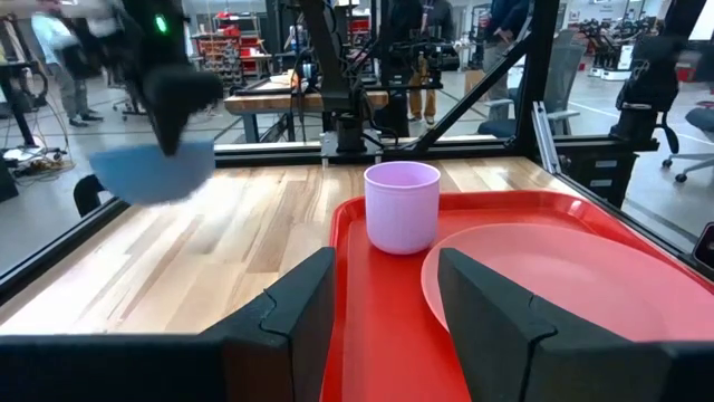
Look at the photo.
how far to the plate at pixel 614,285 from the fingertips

Close to 35.2 cm.

